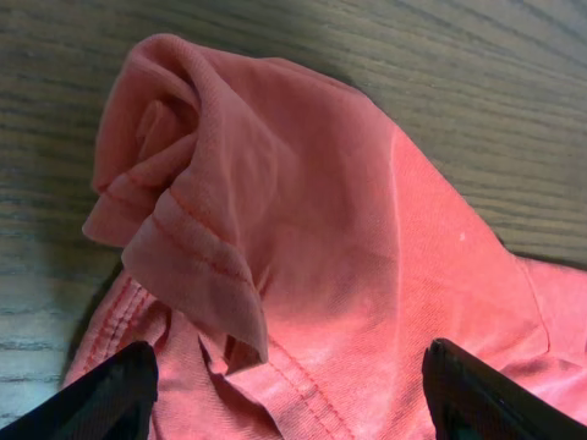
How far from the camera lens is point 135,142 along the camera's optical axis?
10.0cm

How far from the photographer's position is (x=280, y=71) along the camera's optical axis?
0.12 metres

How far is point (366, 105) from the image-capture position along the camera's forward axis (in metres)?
0.14

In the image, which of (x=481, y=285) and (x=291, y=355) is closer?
(x=291, y=355)

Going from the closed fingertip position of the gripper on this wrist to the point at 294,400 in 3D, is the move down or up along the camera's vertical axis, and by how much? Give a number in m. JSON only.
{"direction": "down", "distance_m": 0.025}

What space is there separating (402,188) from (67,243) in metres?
0.12

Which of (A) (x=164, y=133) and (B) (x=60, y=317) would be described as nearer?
(A) (x=164, y=133)

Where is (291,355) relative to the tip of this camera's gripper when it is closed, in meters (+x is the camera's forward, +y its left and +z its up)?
(0.028, -0.001, -0.008)

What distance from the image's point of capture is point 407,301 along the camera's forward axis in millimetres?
145

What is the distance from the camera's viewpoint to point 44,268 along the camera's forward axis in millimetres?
119

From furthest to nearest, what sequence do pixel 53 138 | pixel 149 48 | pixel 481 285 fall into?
1. pixel 481 285
2. pixel 53 138
3. pixel 149 48

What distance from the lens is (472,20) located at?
0.18 m

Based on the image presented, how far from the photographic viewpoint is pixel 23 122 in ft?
0.38

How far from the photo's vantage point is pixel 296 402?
5.05 inches

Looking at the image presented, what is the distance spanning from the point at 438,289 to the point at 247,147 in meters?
0.10

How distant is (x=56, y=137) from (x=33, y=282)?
0.04 metres

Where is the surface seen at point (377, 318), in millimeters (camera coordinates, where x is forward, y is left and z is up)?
(128, -27, -32)

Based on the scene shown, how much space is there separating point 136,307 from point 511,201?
0.17 meters

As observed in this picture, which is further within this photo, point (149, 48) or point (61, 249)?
point (61, 249)

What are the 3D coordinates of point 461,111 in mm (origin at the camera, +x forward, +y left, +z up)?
(178, -75, 49)

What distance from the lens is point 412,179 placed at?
151 millimetres

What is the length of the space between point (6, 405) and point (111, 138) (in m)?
0.09

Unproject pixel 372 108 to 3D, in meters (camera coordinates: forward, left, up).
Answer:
(0.137, -0.027, 0.039)

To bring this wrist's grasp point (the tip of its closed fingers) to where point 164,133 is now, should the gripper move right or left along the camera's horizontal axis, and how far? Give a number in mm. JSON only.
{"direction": "left", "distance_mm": 30}

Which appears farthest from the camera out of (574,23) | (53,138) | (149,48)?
(574,23)

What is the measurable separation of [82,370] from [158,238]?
63mm

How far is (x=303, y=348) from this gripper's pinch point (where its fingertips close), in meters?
0.03
